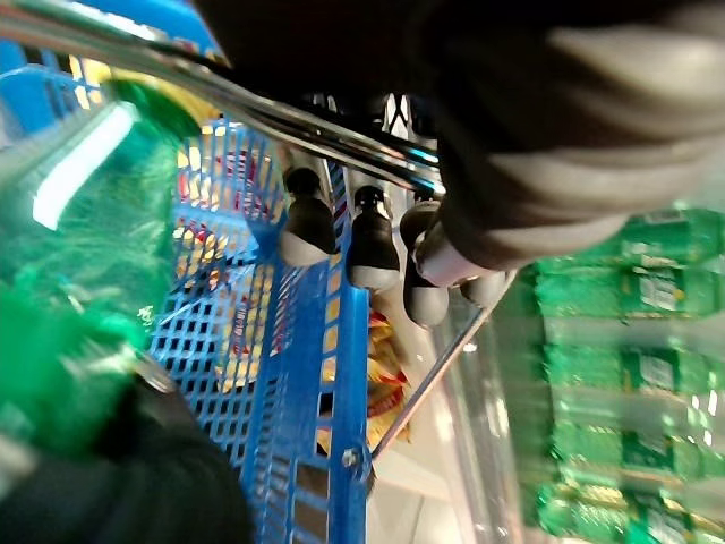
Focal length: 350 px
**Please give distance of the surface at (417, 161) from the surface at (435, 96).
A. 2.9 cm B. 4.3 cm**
B.

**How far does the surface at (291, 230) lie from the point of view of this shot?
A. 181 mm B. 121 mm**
B.

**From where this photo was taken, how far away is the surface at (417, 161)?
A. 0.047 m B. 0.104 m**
B.

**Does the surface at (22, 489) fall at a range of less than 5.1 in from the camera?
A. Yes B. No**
A.

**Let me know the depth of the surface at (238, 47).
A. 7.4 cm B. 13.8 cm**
A.

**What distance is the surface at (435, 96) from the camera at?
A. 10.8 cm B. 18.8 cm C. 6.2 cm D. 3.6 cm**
C.

